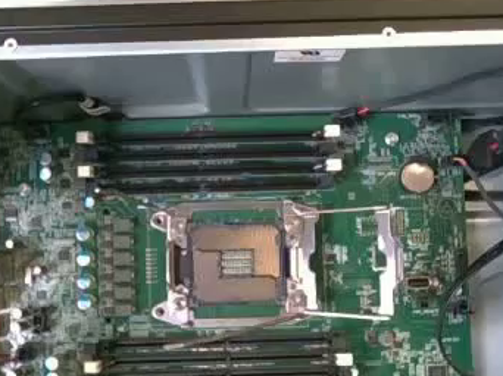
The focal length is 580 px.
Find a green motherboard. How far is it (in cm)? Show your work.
Position in the image: (225, 275)
Opposite edges: (8, 336), (437, 301)
Span in the image = √((437 - 8)² + (336 - 301)²) = 430 px
True span ≈ 26.4 cm
Distance from the camera = focal length · true span / span in the image = 580 · 26.4 / 430 = 35.6 cm
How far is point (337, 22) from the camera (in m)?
0.209
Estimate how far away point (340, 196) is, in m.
0.358
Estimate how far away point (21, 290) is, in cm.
35.6
